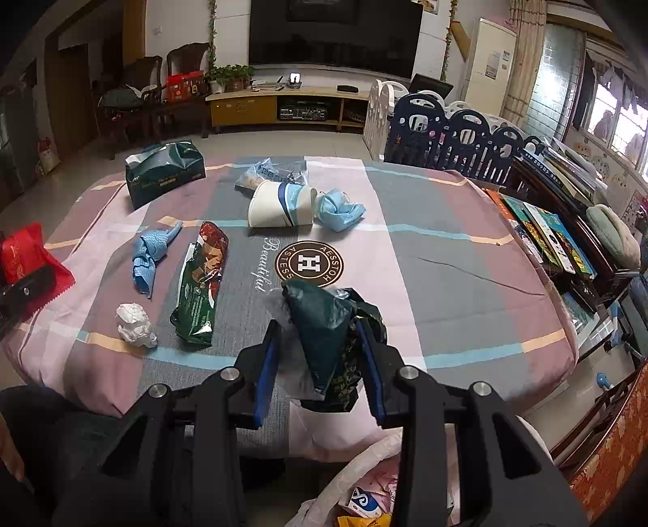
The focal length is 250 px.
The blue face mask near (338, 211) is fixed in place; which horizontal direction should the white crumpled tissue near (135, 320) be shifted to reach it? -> Right
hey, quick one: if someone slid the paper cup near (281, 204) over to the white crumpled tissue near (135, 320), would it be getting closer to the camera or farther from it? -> Closer
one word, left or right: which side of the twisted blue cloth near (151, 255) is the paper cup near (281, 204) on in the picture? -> Right
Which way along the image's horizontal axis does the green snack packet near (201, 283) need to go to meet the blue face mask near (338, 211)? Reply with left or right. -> Right
